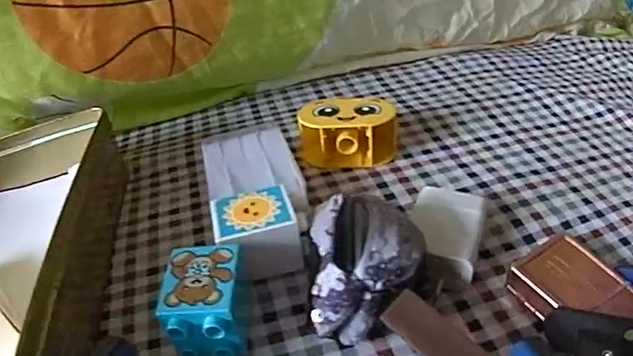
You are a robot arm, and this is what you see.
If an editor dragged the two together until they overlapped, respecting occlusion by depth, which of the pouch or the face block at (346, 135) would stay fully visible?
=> the pouch
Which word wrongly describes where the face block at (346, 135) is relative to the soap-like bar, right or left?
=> right
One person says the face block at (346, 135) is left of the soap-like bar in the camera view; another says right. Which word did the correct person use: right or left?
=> left
